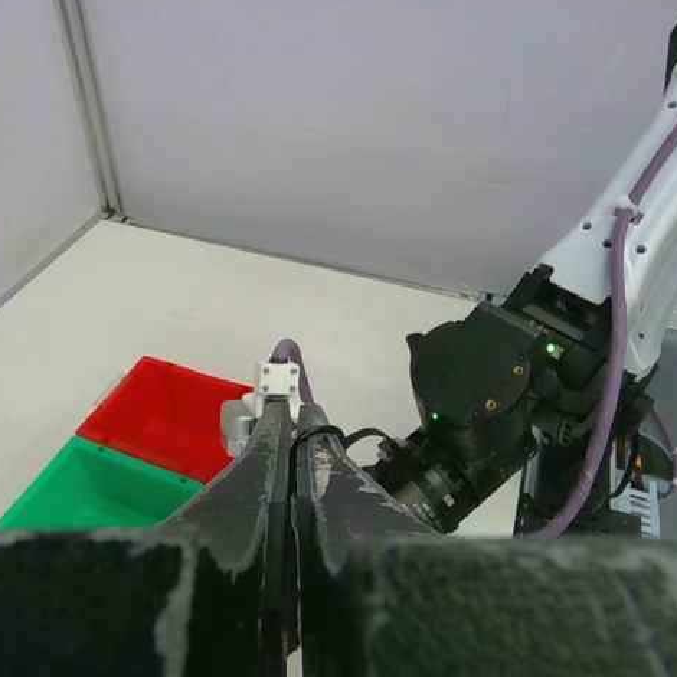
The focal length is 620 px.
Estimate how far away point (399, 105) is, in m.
0.81
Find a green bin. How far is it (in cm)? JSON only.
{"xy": [95, 490], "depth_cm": 61.1}
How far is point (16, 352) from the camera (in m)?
0.79
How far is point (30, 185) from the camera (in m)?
0.90
